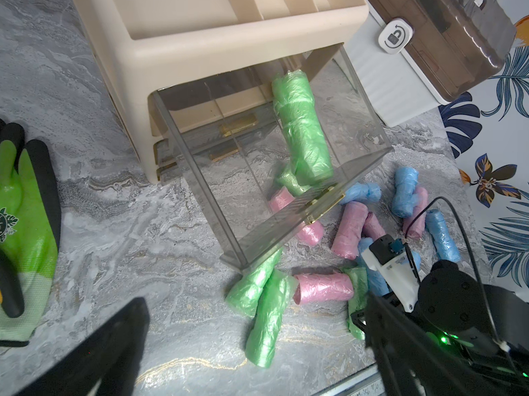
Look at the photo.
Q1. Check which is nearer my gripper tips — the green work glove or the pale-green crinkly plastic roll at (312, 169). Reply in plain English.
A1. When the green work glove and the pale-green crinkly plastic roll at (312, 169) are compared by distance to the fingertips, the closer is the pale-green crinkly plastic roll.

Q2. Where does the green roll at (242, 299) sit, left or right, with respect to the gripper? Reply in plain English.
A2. To grasp the green roll at (242, 299), the jaws have to slide left.

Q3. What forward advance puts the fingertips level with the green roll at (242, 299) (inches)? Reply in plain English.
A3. In the pointing direction, the distance still to close between the jaws and the green roll at (242, 299) is 6.0 in.

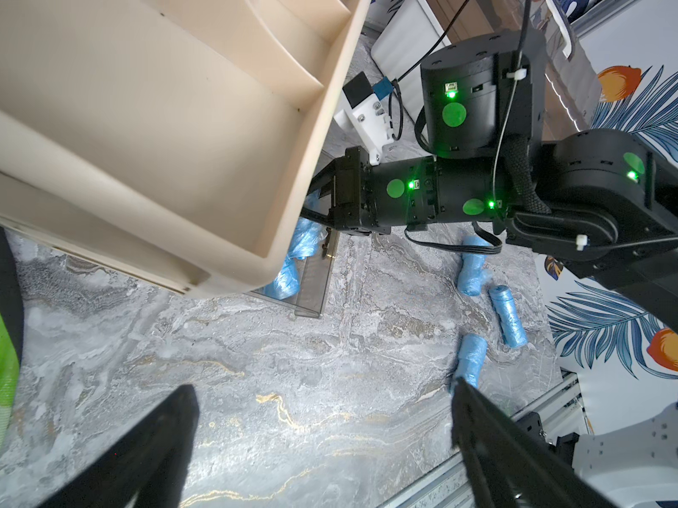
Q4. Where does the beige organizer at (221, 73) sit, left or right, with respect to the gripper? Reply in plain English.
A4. To grasp the beige organizer, the jaws have to slide left.

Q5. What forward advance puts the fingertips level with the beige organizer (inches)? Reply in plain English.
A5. In the pointing direction, the distance still to close between the jaws and the beige organizer is 4.8 in.

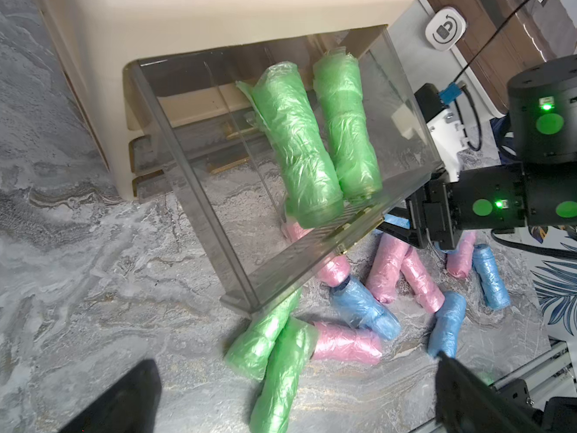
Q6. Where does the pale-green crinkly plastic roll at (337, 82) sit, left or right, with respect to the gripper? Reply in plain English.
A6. To grasp the pale-green crinkly plastic roll at (337, 82), the jaws have to slide right.

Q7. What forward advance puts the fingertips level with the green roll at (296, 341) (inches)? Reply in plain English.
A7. In the pointing direction, the distance still to close between the jaws and the green roll at (296, 341) is 6.7 in.

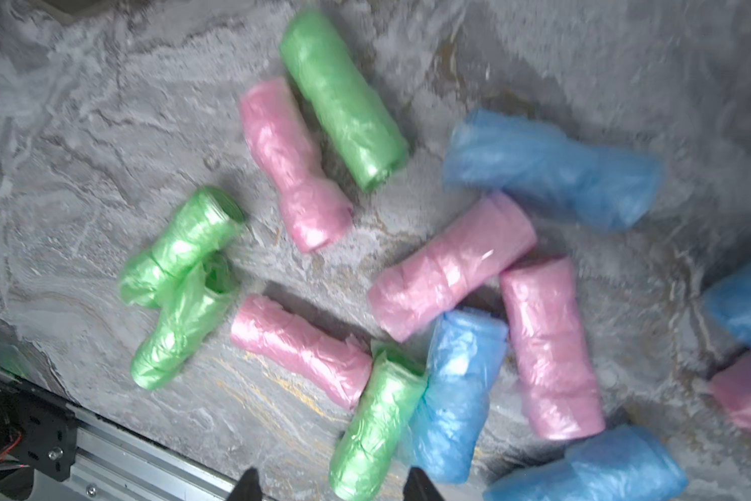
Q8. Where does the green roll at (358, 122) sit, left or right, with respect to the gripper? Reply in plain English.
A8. To grasp the green roll at (358, 122), the jaws have to slide right.

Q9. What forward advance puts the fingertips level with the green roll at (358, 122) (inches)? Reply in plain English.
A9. In the pointing direction, the distance still to close between the jaws and the green roll at (358, 122) is 6.4 in.

